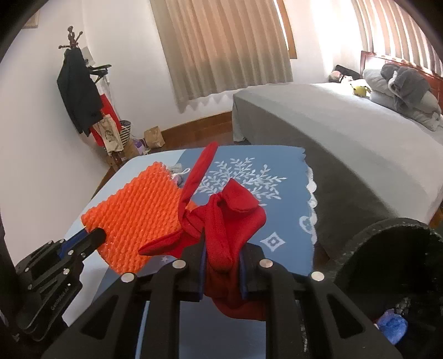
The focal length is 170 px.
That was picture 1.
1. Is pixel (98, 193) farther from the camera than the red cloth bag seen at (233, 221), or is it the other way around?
It would be pixel (98, 193).
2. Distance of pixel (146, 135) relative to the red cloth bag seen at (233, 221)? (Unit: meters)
About 2.24 metres apart.
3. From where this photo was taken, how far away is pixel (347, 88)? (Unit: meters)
Somewhere near 1.18 metres.
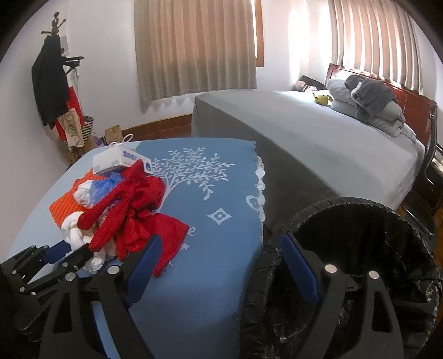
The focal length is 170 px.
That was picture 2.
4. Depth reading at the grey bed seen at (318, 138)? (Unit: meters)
Roughly 0.56 metres.
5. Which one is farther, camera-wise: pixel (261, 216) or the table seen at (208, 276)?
I'd go with pixel (261, 216).
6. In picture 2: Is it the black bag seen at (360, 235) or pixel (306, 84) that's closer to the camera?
The black bag seen at (360, 235) is closer to the camera.
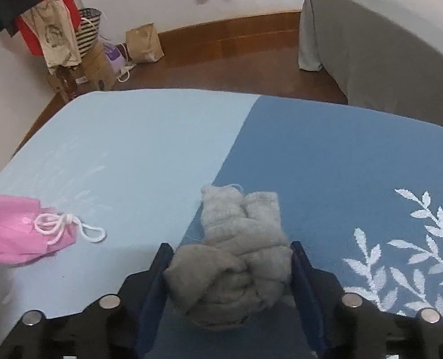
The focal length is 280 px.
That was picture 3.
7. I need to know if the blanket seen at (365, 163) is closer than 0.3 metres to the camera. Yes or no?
yes
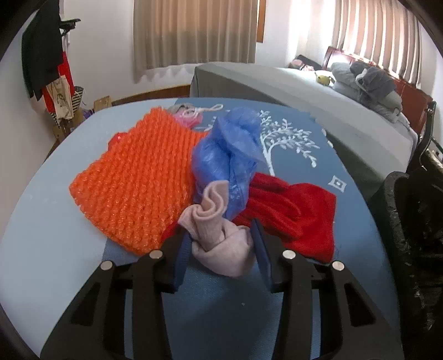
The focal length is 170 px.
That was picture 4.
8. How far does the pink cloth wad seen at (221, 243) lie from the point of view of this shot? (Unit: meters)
That's 0.10 metres.
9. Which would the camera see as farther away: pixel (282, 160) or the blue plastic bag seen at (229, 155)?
It's pixel (282, 160).
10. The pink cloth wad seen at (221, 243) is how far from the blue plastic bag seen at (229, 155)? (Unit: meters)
roughly 0.07 metres
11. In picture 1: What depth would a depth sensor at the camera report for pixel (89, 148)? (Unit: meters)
It's about 1.27 metres away.
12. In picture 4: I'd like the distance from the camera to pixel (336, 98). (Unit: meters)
Roughly 0.84 metres.
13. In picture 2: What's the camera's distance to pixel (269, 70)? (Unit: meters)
Somewhere near 2.06 metres.
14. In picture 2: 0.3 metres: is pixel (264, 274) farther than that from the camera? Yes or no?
no
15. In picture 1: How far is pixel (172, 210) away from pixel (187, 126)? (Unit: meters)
Looks like 2.10 metres.
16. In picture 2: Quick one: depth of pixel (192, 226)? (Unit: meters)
0.23 metres from the camera.
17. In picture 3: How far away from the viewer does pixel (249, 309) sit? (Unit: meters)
Approximately 0.10 metres.
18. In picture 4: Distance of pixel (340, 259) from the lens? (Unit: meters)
That's 0.12 metres.
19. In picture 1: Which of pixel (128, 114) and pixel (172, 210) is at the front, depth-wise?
pixel (172, 210)
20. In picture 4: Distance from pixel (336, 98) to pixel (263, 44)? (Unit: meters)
Roughly 1.76 metres.
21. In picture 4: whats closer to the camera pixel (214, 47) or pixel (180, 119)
It looks like pixel (180, 119) is nearer.
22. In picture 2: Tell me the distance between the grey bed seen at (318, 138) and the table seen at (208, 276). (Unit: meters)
Approximately 0.62 metres.
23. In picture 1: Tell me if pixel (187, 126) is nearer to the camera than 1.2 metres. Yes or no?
no
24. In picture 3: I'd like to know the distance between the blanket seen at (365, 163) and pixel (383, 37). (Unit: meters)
About 0.74 metres, straight-line.
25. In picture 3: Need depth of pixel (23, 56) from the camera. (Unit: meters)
1.06 metres from the camera.
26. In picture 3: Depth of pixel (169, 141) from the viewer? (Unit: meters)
Maybe 0.22 metres.
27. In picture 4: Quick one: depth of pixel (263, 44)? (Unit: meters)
Roughly 1.83 metres.
